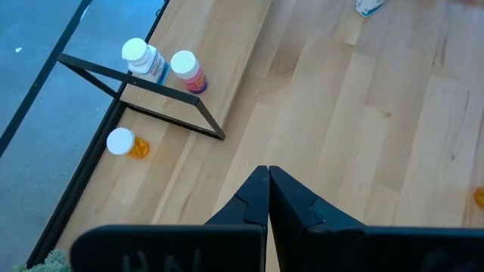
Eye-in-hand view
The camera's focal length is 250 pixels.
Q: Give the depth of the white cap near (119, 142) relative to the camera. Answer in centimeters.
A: 40.0
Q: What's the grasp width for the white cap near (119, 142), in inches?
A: 1.8
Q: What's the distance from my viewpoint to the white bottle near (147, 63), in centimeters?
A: 37.5
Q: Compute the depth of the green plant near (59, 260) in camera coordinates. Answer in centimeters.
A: 33.9
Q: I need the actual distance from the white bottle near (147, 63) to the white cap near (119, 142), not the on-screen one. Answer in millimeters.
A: 137
